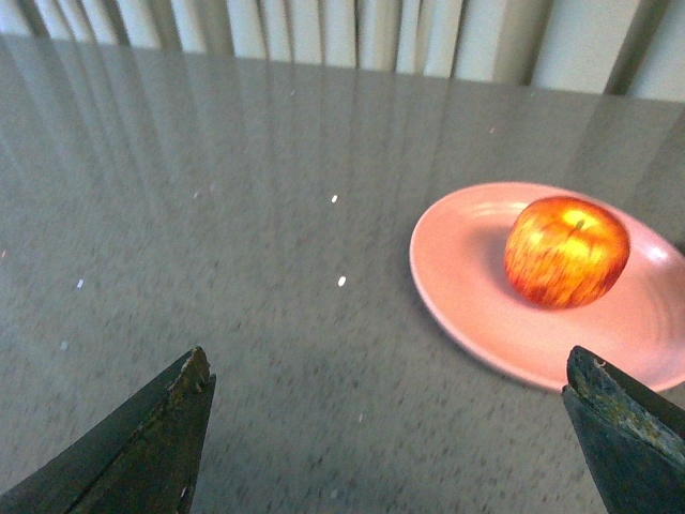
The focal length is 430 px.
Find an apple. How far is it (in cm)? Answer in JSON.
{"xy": [567, 252], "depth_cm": 24.8}
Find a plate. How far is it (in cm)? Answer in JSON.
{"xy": [634, 327], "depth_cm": 27.9}
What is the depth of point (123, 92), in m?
0.569
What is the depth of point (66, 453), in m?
0.067
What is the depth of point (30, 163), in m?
0.438
